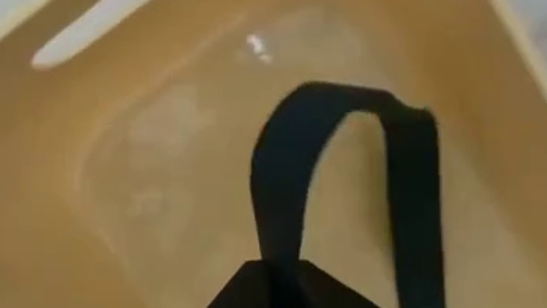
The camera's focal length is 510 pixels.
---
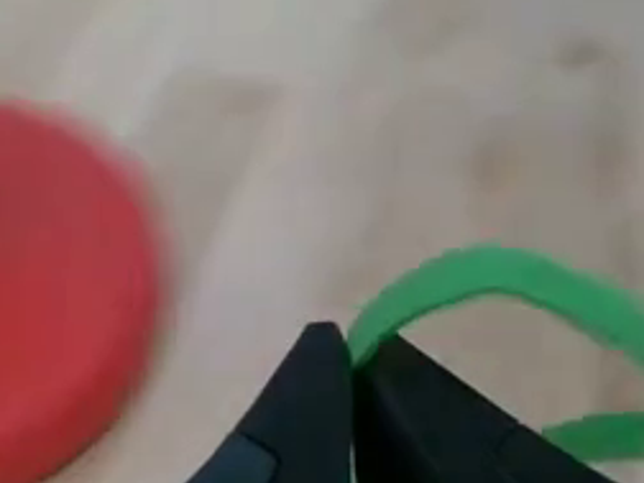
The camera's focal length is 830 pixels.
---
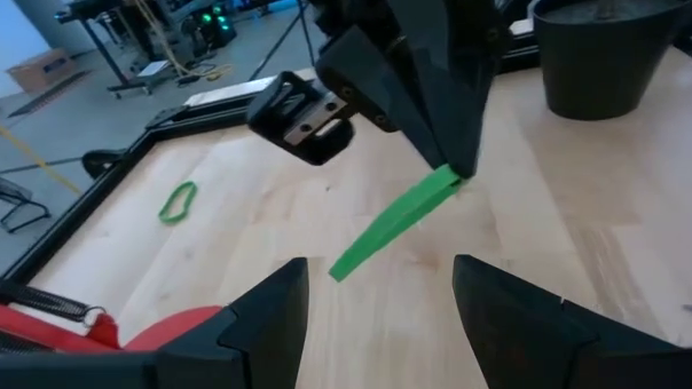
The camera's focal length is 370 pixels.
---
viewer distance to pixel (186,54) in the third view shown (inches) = 173
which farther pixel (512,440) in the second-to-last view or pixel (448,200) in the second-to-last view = pixel (448,200) in the second-to-last view
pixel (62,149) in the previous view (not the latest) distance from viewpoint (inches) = 11
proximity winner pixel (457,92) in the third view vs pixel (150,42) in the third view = pixel (457,92) in the third view
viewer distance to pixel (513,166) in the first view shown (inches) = 7
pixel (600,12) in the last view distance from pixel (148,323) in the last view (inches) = 18
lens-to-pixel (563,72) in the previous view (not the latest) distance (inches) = 14
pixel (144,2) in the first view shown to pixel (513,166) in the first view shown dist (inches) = 5
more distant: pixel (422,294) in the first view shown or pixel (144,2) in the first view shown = pixel (422,294) in the first view shown
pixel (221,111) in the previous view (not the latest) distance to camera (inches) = 13
